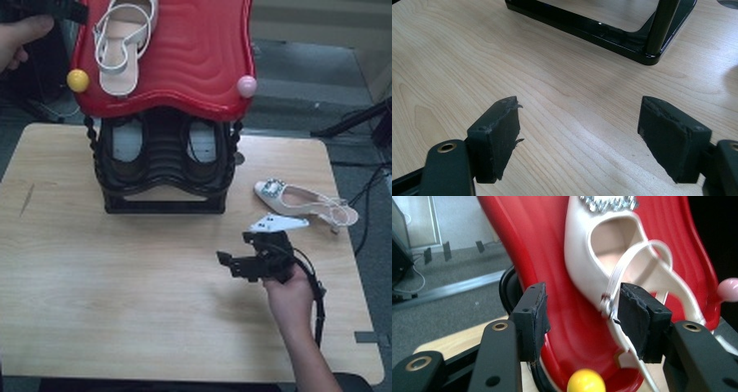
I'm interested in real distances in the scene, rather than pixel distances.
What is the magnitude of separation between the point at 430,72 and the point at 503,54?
0.357ft

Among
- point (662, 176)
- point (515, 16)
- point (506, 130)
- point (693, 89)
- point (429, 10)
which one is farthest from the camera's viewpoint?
point (429, 10)

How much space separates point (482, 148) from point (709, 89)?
21.2cm

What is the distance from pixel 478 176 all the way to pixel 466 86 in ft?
0.62

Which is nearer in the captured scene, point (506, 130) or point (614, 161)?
point (506, 130)

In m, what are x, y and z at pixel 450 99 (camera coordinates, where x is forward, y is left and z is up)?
(0.221, 0.143, -0.003)

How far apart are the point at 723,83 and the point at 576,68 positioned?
0.504 ft

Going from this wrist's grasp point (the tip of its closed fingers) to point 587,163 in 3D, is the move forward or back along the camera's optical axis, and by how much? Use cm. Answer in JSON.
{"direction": "forward", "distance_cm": 4.7}

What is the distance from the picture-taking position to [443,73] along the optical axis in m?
0.25

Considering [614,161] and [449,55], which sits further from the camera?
[449,55]

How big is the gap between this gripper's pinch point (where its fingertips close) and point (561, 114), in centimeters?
7.7

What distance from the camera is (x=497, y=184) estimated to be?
160 millimetres

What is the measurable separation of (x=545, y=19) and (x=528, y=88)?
0.12 metres

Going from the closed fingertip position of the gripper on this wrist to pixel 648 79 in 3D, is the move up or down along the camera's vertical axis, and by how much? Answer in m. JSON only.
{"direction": "up", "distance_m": 0.027}

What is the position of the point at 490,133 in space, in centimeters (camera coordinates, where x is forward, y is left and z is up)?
(6.5, 2.7, -1.3)

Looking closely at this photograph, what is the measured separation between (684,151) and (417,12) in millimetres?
483

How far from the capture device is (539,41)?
254 millimetres

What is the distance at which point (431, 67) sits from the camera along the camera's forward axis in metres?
0.26

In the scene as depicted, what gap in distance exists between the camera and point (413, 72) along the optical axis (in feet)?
0.85

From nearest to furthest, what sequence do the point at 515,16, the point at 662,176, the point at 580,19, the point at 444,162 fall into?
1. the point at 444,162
2. the point at 662,176
3. the point at 580,19
4. the point at 515,16

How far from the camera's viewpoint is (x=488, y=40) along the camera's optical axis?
0.27m

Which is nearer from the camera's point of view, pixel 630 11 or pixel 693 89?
pixel 693 89

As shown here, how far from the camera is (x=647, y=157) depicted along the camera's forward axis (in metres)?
0.15

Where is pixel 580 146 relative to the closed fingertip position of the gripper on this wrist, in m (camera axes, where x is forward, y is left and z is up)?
(0.055, -0.007, -0.039)

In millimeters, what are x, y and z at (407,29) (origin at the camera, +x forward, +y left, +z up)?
(324, 289, 125)

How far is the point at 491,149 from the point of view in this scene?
0.218 ft

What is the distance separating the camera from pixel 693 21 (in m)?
0.23
